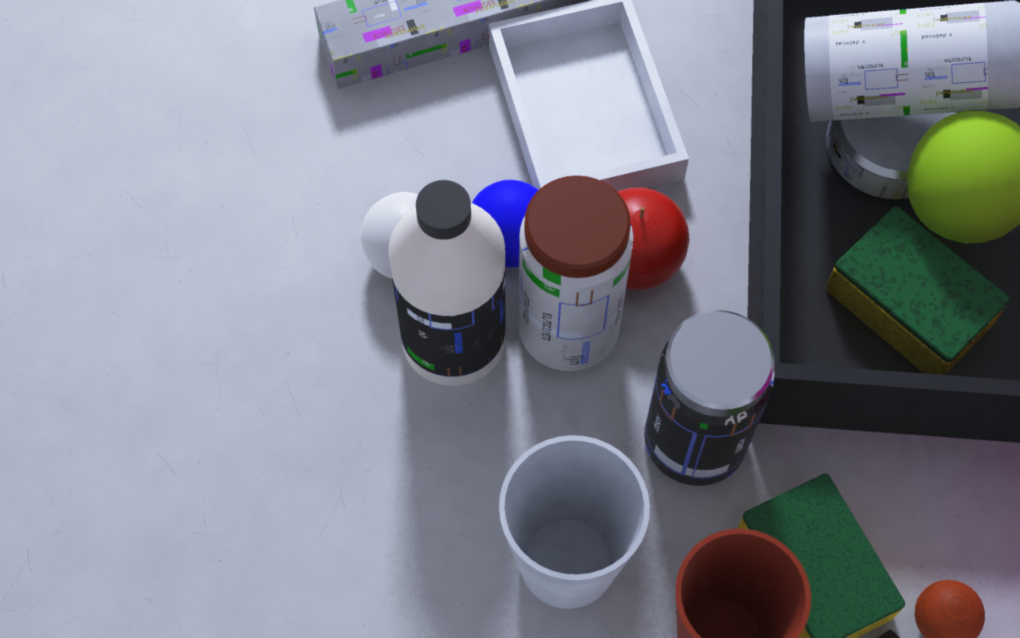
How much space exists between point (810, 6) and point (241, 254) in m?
0.437

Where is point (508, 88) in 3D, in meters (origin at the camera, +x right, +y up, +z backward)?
(-0.001, 0.156, -1.071)

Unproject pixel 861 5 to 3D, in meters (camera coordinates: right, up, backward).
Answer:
(0.249, 0.222, -1.122)

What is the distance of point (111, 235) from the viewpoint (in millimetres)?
1049

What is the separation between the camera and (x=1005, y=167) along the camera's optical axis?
3.121ft

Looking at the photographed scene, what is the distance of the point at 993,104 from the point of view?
0.976m

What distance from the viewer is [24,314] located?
1.025 metres

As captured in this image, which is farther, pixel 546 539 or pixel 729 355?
pixel 546 539

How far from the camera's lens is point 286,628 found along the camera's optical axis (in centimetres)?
94.0

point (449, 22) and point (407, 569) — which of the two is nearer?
point (407, 569)

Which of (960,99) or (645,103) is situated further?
(645,103)

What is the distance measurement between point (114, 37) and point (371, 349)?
1.001 feet

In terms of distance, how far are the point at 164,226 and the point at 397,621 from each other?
0.311 metres

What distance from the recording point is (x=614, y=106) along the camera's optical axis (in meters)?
1.087

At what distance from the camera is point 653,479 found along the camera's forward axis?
0.979 metres

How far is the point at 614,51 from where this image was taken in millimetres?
1106

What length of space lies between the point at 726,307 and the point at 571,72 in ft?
0.666
